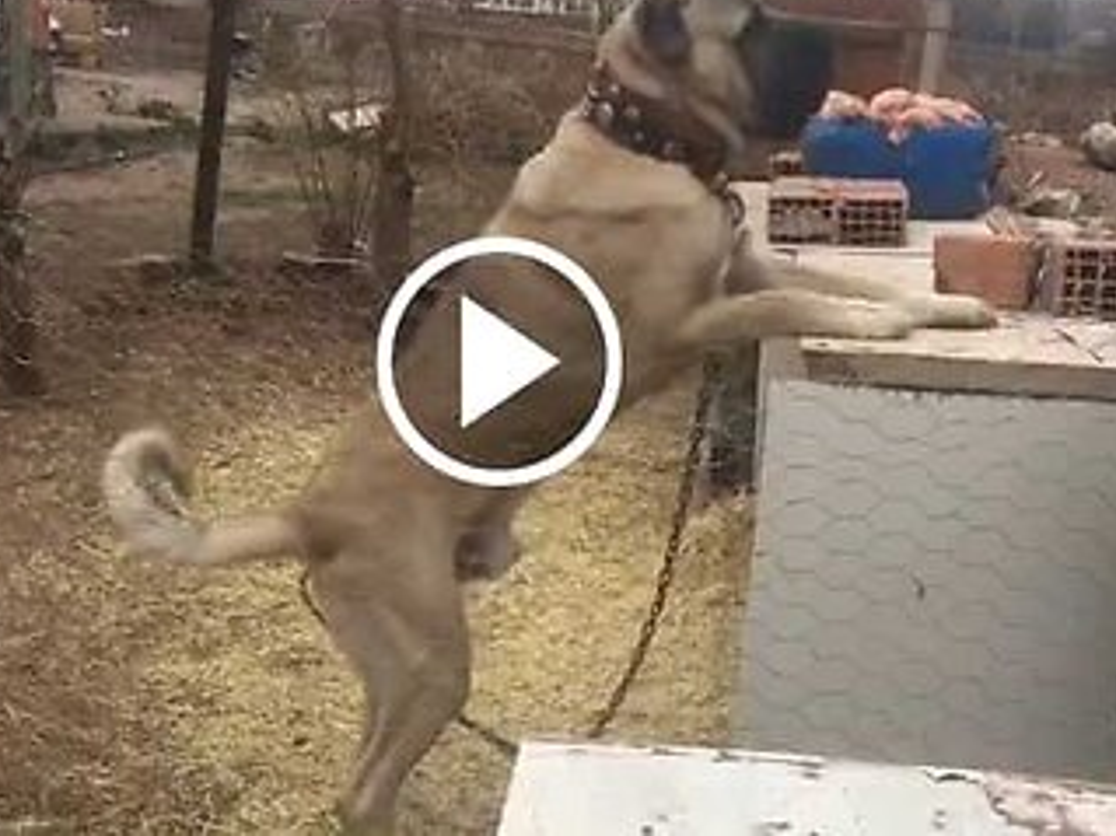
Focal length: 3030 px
At what distance from the camera does the pile of plastic bag @ (900, 110) appear? I need it in metres.
Answer:
about 4.84 metres
How long is the brick @ (837, 211), measured along its longest visible side? I need it in metres.
Answer:
about 0.23 metres
